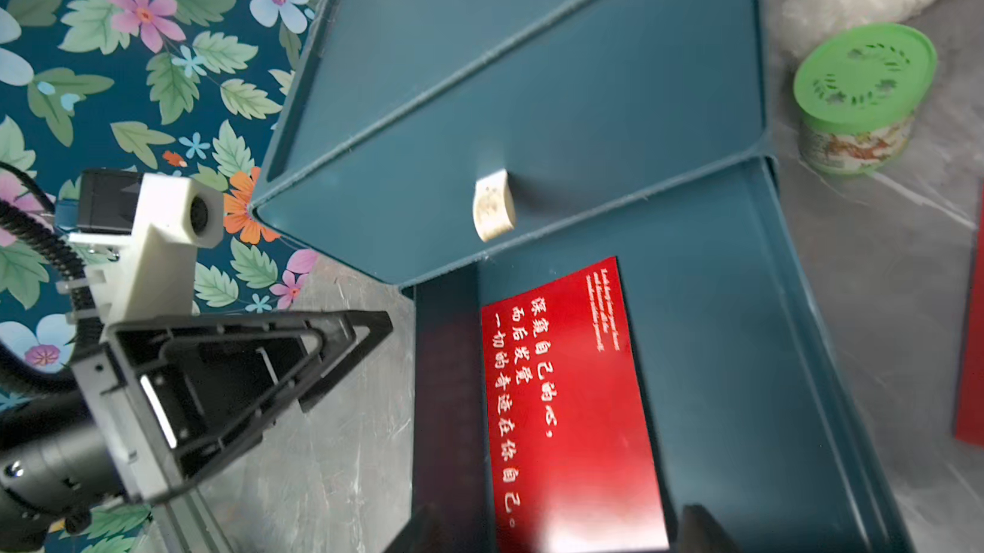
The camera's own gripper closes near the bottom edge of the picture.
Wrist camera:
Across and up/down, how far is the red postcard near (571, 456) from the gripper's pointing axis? The in-plane displacement from the gripper axis to the red postcard near (571, 456) amounts to 1.7 centimeters right and 7.7 centimeters down.
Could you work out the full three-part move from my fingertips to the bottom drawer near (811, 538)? 10.6 centimeters right, 6.0 centimeters down and 4.1 centimeters forward from the fingertips.
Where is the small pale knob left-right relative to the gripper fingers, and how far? 1.5 centimeters left, more or less.
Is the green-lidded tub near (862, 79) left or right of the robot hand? Right, as far as I can tell.
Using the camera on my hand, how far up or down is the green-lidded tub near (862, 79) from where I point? Looks like 9.2 centimeters up.
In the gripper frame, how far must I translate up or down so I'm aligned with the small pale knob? A correction of 5.0 centimeters up.
